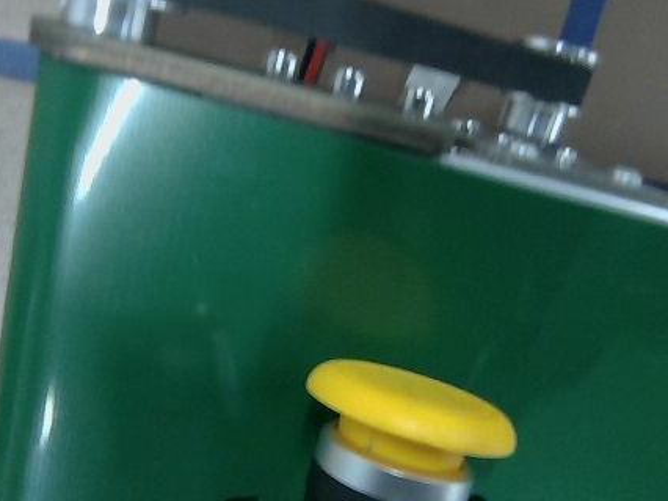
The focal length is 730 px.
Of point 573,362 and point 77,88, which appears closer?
point 77,88

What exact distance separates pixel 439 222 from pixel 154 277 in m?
0.057

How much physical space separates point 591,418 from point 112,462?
0.104 meters

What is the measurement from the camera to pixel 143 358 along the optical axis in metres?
0.143

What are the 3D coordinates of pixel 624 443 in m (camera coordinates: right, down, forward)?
(0.065, 0.044, 0.166)

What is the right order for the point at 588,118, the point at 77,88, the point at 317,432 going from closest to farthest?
the point at 77,88 → the point at 317,432 → the point at 588,118

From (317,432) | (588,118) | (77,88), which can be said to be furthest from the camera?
(588,118)

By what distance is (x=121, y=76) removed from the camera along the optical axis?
5.10 inches

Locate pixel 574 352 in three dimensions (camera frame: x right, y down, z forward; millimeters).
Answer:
(51, 22, 157)

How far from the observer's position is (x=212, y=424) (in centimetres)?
14.9

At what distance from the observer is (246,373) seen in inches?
5.78

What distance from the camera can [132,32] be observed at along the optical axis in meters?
0.133

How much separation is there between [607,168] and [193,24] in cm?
13.0

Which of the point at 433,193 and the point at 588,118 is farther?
the point at 588,118

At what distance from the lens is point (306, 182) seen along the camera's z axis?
0.460ft

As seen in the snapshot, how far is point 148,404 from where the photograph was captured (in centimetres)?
14.5

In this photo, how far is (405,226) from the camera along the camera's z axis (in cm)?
14.5

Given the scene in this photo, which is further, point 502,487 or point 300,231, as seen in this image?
point 502,487

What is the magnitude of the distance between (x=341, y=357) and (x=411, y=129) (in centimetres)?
4.8

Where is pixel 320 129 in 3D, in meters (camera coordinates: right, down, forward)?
(-0.003, -0.023, 0.138)

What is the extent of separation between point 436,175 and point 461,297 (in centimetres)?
2.6

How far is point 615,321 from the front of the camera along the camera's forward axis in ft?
0.514

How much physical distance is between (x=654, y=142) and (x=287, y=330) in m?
0.142
